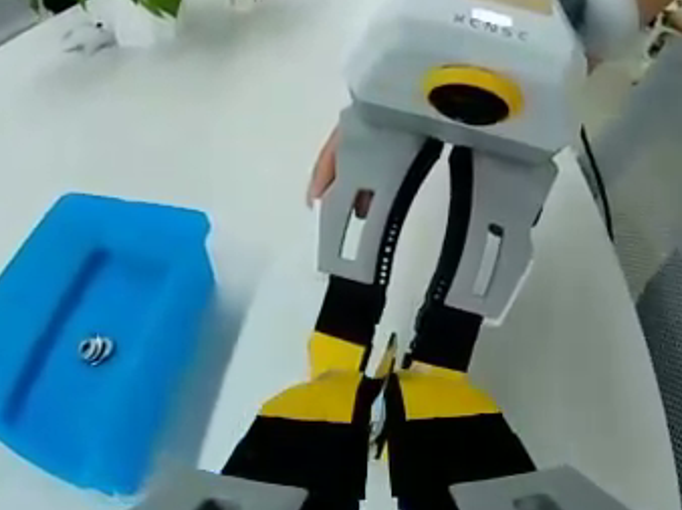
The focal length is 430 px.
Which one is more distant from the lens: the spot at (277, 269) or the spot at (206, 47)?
the spot at (206, 47)

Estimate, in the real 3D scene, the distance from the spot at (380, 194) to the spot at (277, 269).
roughly 0.142 metres

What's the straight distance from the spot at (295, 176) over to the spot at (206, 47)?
roughly 0.376 metres

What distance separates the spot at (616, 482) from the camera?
roughly 0.169 metres

